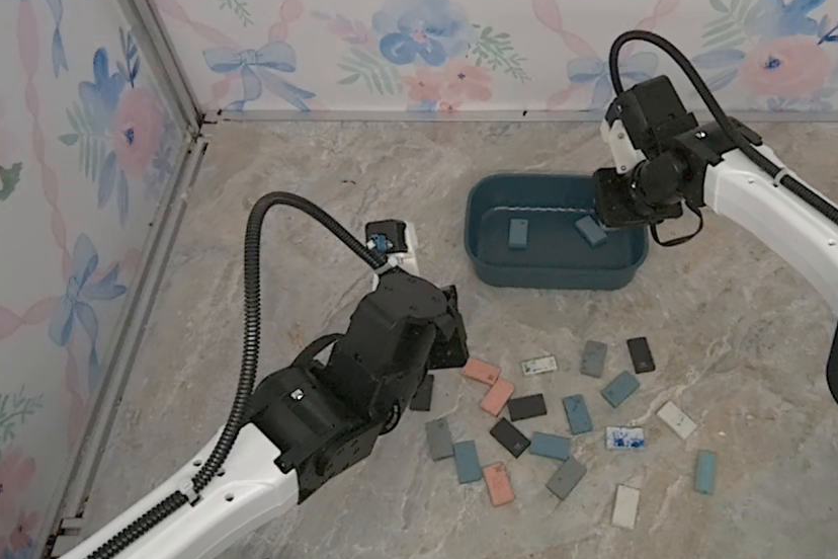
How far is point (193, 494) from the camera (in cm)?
48.3
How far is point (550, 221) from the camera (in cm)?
108.4
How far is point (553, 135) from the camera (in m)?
1.207
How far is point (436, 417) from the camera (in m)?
0.913
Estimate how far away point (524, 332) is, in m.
0.984
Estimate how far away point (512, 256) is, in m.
1.058
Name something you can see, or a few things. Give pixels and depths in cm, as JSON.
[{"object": "black eraser", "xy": [639, 350], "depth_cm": 96.5}, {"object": "grey eraser", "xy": [593, 365], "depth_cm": 95.0}, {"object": "white eraser", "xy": [682, 424], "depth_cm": 90.0}, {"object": "teal eraser", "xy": [560, 448], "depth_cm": 89.2}, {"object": "teal eraser", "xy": [705, 462], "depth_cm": 87.2}, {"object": "grey eraser", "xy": [439, 432], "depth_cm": 90.0}]
